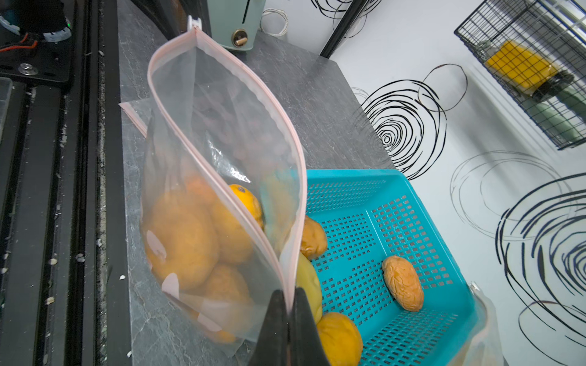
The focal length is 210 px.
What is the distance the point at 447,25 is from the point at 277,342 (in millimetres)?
797

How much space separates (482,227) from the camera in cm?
51.6

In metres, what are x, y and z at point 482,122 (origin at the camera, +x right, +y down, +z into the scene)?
(0.487, -0.138, 0.510)

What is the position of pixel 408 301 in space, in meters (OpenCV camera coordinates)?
(0.210, 0.194, 0.355)

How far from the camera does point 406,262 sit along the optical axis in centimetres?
38.3

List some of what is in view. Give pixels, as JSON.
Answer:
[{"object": "potatoes", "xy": [182, 235]}]

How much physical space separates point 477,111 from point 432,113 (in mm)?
100

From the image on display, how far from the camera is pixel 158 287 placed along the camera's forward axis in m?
0.229

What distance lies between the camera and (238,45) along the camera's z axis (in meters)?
0.471

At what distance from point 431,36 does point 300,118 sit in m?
0.455

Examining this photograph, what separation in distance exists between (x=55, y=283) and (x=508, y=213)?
79.3cm

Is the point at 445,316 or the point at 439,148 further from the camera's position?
the point at 439,148

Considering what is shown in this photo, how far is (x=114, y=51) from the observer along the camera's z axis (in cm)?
34.3

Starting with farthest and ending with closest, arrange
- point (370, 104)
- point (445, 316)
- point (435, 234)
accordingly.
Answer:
1. point (370, 104)
2. point (435, 234)
3. point (445, 316)

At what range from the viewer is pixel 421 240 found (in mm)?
398

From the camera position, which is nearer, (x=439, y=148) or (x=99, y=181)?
(x=99, y=181)

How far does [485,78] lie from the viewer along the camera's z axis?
1.645 feet

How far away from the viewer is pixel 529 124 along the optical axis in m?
0.449
